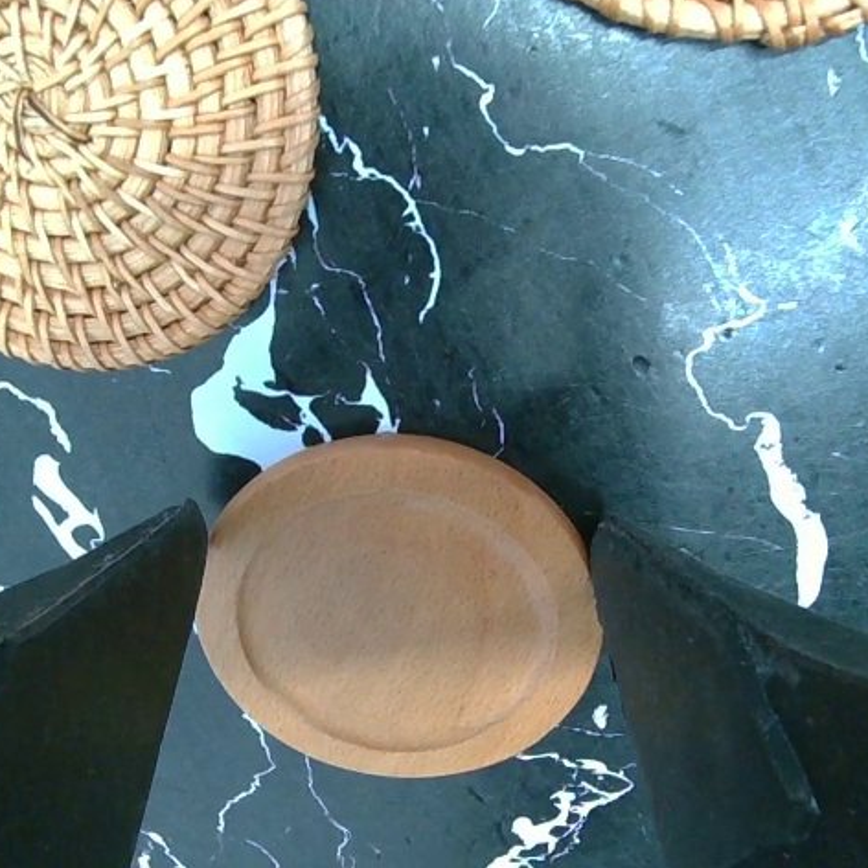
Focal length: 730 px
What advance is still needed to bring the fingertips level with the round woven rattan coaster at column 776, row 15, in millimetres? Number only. 35
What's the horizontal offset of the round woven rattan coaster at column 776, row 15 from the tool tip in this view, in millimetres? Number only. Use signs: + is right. +58
